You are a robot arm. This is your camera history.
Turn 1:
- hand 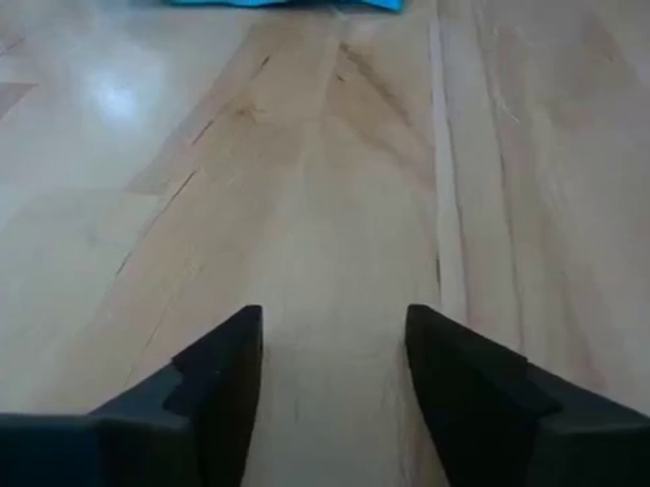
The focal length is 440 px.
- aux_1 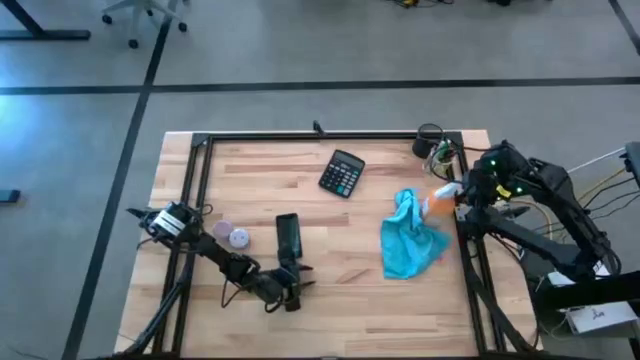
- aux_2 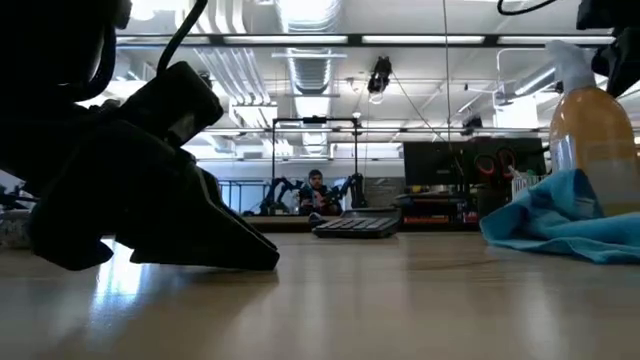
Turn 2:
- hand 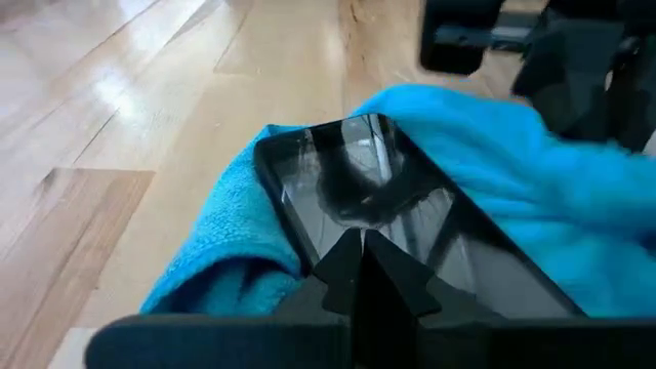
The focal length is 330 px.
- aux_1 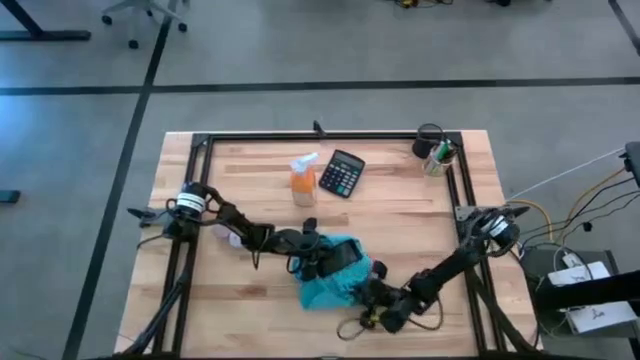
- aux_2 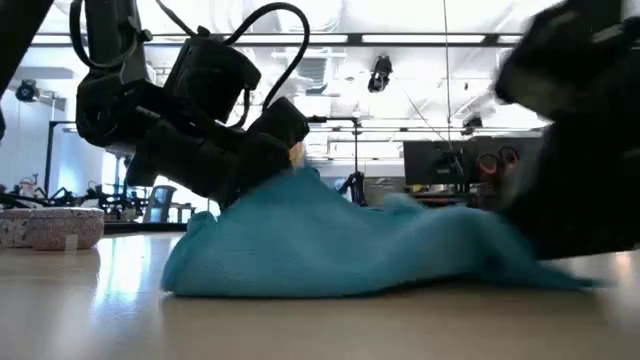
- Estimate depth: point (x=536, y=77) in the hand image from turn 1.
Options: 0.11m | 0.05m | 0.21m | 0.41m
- 0.21m
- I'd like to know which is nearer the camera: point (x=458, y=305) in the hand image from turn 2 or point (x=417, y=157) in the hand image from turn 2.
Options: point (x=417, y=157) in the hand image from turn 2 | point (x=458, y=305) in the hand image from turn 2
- point (x=458, y=305) in the hand image from turn 2
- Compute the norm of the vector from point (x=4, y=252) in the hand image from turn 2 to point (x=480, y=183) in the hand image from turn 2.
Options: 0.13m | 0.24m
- 0.24m
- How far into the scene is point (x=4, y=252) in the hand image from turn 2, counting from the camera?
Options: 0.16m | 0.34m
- 0.16m
